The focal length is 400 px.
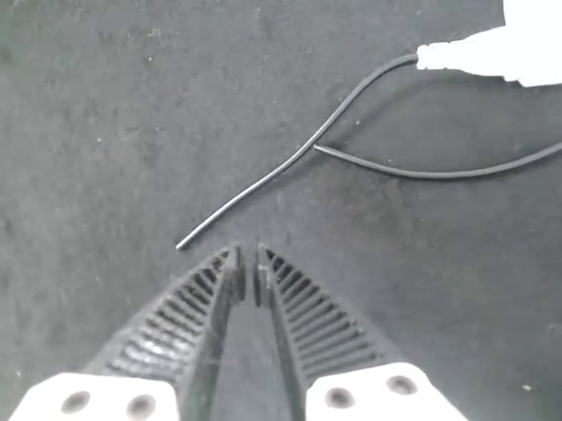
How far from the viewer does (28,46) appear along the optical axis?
21.1cm

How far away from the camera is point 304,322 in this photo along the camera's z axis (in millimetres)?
96

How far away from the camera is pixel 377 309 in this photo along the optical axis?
6.25 inches

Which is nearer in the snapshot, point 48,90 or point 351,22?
point 351,22

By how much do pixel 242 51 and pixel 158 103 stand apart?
4.7 cm

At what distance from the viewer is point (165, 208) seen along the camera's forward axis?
0.18 metres

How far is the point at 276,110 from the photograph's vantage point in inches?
7.01

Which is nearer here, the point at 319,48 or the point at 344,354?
the point at 344,354

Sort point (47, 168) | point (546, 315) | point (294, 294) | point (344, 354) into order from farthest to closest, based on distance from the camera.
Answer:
point (47, 168), point (546, 315), point (294, 294), point (344, 354)

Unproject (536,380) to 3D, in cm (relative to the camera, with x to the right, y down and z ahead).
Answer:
(9.4, 6.3, 14.3)

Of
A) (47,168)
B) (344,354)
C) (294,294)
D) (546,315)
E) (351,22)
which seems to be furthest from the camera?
(47,168)

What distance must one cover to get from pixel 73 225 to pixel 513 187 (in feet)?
0.63

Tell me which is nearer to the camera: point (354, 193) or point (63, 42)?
point (354, 193)

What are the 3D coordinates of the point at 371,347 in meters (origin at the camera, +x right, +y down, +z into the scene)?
(0.021, 0.031, 0.087)

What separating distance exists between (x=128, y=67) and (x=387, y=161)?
13.2cm

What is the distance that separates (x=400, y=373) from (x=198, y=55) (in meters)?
0.16

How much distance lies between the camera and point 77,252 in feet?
0.63

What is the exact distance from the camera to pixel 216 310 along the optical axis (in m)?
0.10

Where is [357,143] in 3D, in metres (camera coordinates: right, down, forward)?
(0.035, -0.026, 0.169)

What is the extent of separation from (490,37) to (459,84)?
0.02 metres

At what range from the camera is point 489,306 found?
0.15 meters

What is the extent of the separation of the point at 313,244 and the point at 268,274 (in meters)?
0.06

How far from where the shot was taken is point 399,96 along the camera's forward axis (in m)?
0.17
